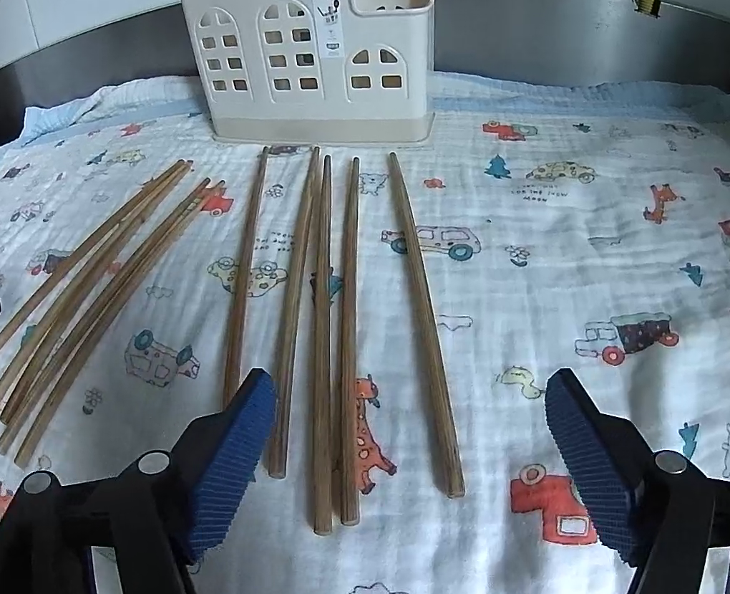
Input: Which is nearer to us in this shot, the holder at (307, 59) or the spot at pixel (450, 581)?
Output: spot at pixel (450, 581)
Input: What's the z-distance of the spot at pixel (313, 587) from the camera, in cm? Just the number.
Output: 13.2
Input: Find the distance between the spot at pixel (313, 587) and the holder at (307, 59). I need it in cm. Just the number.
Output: 30.7
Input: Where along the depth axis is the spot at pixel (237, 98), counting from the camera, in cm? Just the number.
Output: 31.8
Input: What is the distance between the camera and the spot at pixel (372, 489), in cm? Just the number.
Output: 15.7
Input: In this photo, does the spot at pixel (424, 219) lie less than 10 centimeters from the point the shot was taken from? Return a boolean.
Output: false
